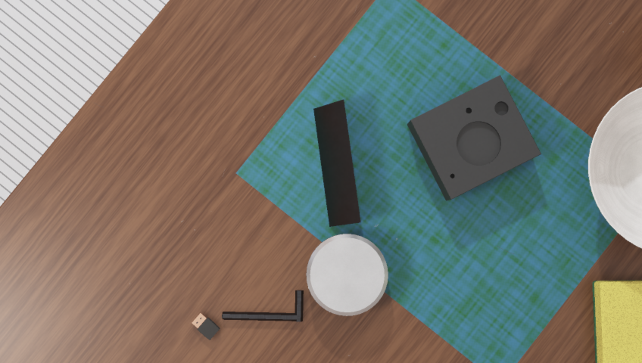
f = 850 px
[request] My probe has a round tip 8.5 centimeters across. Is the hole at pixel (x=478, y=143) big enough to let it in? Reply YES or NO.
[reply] NO
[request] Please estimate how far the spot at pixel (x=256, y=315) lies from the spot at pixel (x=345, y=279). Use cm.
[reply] 10.6
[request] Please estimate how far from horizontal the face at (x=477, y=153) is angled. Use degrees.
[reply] 0
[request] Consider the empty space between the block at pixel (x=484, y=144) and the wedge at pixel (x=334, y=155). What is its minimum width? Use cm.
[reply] 6.6
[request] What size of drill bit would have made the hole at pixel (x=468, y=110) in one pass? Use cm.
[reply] 0.6
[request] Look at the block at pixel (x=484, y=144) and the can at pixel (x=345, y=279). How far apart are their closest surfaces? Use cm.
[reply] 9.1
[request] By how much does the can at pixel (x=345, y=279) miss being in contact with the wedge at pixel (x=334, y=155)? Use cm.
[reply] 0.9
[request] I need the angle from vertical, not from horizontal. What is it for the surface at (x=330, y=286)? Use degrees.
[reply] 90
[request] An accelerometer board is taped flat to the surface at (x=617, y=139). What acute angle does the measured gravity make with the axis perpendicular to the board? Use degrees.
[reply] 39
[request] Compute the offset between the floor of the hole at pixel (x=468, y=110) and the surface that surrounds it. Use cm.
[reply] 0.9
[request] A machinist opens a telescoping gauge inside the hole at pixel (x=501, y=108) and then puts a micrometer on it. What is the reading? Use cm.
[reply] 1.5
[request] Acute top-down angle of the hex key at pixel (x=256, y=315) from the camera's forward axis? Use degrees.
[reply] 89
